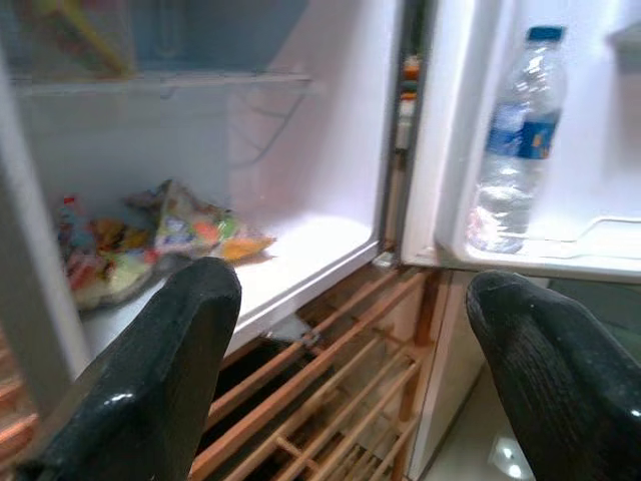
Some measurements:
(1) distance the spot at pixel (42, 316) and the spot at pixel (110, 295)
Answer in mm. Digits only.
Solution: 119
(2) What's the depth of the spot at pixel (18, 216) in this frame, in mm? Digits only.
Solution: 183
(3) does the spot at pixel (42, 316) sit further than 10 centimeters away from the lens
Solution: Yep.
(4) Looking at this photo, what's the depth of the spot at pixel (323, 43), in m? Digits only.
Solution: 0.477
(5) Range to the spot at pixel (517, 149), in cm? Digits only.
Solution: 39.4
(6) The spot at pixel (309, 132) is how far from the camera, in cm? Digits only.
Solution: 52.5
